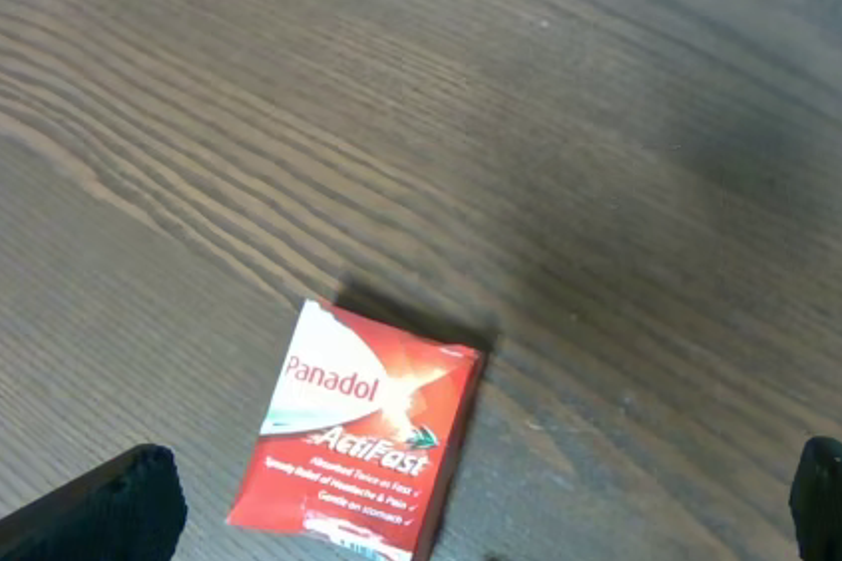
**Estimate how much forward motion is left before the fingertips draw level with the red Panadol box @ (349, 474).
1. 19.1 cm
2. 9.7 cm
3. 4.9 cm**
2.

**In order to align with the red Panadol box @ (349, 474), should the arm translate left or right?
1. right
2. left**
2.

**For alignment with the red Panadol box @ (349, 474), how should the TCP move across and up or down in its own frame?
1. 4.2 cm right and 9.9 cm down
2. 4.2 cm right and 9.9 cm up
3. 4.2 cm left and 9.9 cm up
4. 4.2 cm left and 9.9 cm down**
4.

